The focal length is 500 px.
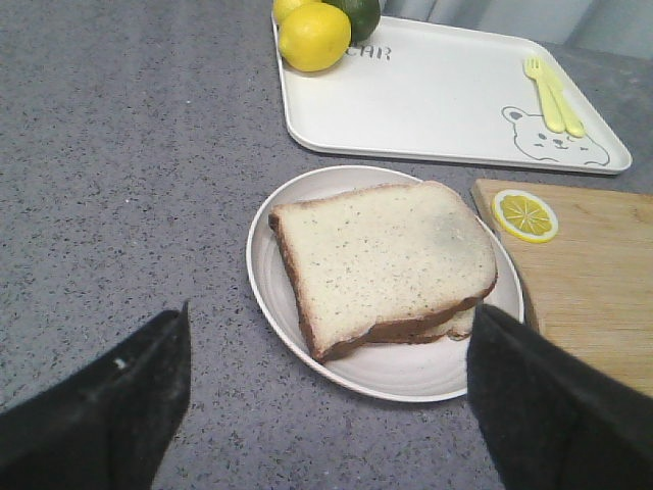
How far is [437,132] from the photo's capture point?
0.52m

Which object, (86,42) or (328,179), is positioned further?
(86,42)

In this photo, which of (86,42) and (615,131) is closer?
(86,42)

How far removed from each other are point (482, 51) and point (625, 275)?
0.36 metres

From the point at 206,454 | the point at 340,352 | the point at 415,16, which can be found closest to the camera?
the point at 206,454

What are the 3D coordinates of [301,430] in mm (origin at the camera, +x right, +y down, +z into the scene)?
(-15, 119, 288)

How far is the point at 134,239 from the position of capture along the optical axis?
34.9 centimetres

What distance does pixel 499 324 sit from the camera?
96mm

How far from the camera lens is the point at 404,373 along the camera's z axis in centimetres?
32.3

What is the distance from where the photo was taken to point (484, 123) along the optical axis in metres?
0.55

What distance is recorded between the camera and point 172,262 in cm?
34.4

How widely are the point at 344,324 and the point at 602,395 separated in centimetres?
22.7

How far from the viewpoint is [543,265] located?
0.40m

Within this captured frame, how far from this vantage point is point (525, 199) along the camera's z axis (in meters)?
0.45

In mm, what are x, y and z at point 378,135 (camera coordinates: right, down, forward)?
(50, -85, 490)

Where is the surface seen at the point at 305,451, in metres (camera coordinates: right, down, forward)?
(-0.012, 0.128, 0.281)

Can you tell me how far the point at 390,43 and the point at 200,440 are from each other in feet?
1.66

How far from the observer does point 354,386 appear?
0.28m

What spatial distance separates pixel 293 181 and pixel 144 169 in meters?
0.12

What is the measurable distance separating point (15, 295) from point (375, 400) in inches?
8.97

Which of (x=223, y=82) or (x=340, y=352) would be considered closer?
(x=340, y=352)

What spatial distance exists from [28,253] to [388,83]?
1.283ft

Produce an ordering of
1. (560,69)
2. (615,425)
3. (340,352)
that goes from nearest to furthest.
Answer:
(615,425), (340,352), (560,69)
